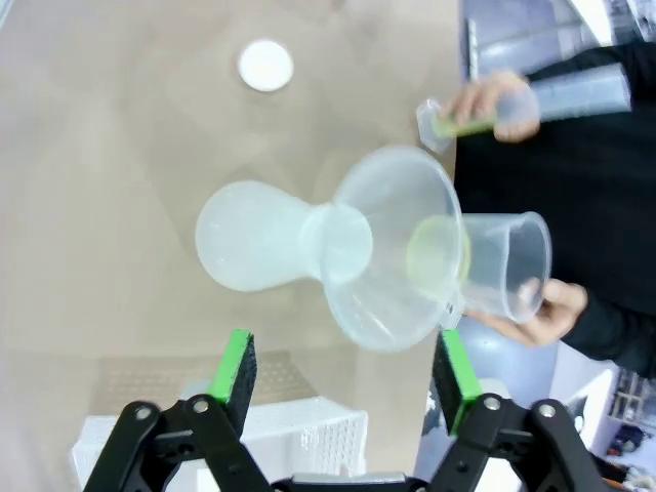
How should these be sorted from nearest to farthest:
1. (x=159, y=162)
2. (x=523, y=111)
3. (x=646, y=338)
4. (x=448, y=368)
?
(x=448, y=368), (x=159, y=162), (x=523, y=111), (x=646, y=338)

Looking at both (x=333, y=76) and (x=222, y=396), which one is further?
(x=333, y=76)

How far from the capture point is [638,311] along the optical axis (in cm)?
36.6

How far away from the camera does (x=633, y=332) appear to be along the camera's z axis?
1.225 feet

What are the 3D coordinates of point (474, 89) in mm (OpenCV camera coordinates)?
(165, -186, 376)

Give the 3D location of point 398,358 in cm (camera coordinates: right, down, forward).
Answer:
(9.1, 14.1, 47.4)

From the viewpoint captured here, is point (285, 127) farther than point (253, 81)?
Yes

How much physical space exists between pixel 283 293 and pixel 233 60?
245mm

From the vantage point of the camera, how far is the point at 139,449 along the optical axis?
3.13 inches

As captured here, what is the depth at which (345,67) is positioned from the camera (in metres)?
0.406

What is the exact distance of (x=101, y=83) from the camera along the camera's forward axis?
268 millimetres

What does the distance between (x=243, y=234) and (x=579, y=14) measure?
56.06 inches

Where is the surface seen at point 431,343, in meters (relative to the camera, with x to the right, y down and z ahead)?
(0.145, 0.131, 0.508)

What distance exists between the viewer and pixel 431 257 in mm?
205

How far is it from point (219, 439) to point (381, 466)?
47.7cm

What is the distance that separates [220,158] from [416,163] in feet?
0.722

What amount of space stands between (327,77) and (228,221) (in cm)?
20.0

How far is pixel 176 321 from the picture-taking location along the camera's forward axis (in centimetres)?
32.2

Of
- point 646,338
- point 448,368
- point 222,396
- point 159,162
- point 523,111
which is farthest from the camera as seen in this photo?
point 646,338

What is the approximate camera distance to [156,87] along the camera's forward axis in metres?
0.297

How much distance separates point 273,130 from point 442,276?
0.245 m

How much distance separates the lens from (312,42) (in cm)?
37.9

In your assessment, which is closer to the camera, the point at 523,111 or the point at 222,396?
the point at 222,396
